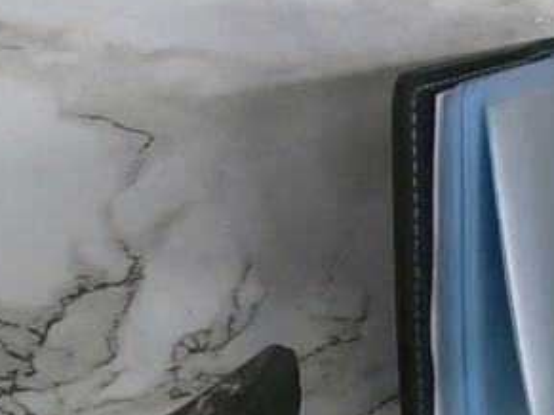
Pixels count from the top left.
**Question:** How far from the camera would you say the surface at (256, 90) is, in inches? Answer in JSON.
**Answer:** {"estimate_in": 7.3}

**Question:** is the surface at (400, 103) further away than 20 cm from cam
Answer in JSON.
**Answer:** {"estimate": false}

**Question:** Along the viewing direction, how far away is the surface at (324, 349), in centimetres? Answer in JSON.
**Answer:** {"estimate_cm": 20.5}

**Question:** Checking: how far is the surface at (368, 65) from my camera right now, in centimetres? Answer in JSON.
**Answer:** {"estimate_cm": 19.2}

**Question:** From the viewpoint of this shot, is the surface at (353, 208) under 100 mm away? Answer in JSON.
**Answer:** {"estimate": false}

